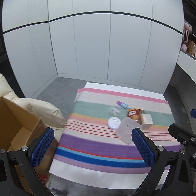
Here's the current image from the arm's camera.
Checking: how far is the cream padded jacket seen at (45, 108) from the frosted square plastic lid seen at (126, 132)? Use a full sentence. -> The cream padded jacket seen at (45, 108) and the frosted square plastic lid seen at (126, 132) sit about 343 millimetres from each other.
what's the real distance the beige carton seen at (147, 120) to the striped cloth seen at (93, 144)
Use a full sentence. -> Between the beige carton seen at (147, 120) and the striped cloth seen at (93, 144), the distance is 231 millimetres.
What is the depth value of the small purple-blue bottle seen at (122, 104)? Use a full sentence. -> The depth at the small purple-blue bottle seen at (122, 104) is 442 millimetres.
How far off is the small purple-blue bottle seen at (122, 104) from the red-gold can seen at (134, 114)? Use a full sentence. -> Measured in 3D, the distance from the red-gold can seen at (134, 114) to the small purple-blue bottle seen at (122, 104) is 104 millimetres.
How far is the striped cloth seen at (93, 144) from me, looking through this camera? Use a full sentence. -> The striped cloth seen at (93, 144) sits 305 millimetres from the camera.
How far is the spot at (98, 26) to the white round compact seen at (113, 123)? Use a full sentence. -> The spot at (98, 26) and the white round compact seen at (113, 123) sit about 1074 millimetres from each other.
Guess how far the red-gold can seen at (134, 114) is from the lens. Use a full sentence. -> The red-gold can seen at (134, 114) is at a depth of 350 millimetres.
